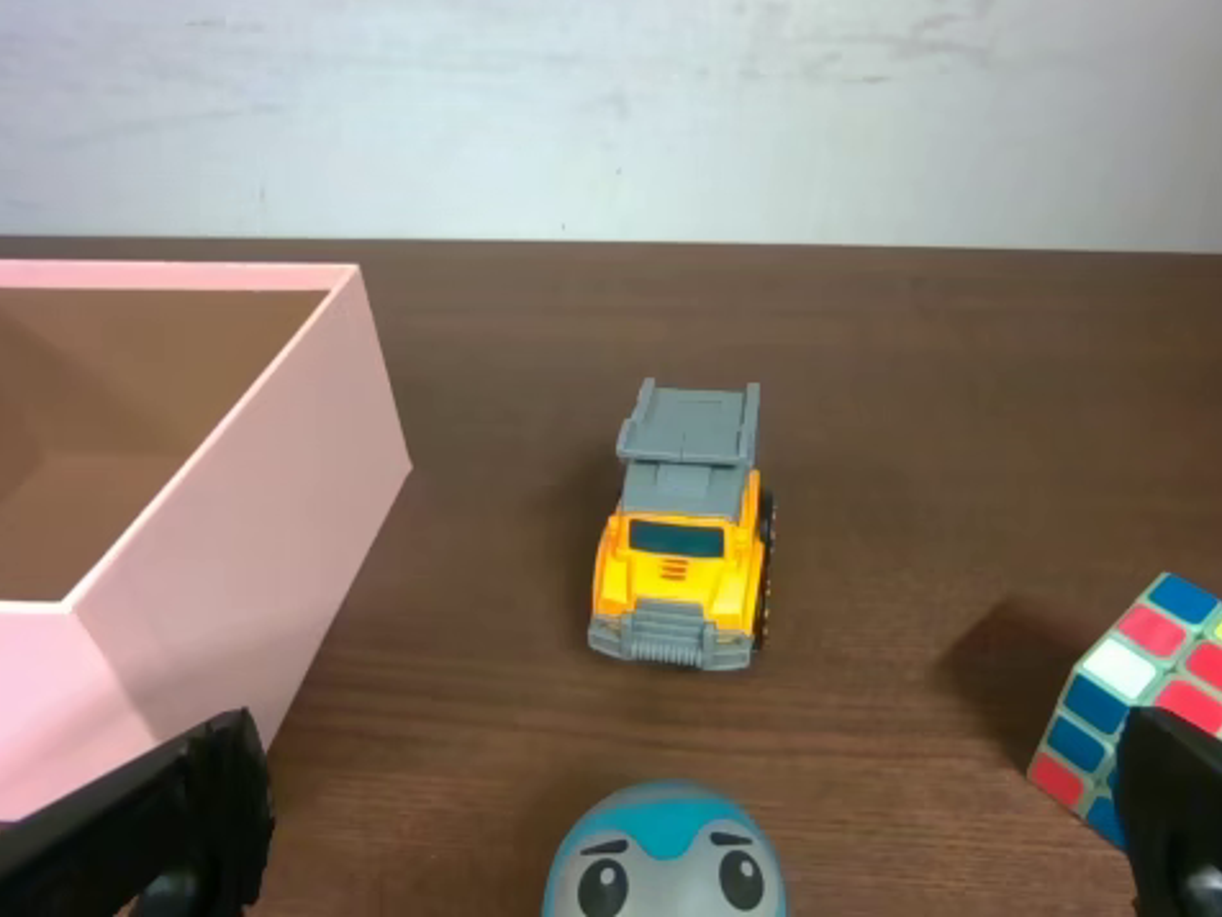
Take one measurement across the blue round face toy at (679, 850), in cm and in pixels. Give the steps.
True size ≈ 5.0 cm
Edge pixels: (560, 850), (771, 850)
Size in the image = 771 − 560 = 211 px
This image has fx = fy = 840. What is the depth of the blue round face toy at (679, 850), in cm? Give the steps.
Depth = focal length × true size ÷ size in the image = 840 × 5.0 ÷ 211 = 19.9 cm
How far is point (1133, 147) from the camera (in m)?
0.55
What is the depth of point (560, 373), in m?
0.47
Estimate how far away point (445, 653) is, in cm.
30.9
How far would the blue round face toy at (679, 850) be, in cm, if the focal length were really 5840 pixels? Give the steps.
Depth = focal length × true size ÷ size in the image = 5840 × 5.0 ÷ 211 = 138.4 cm
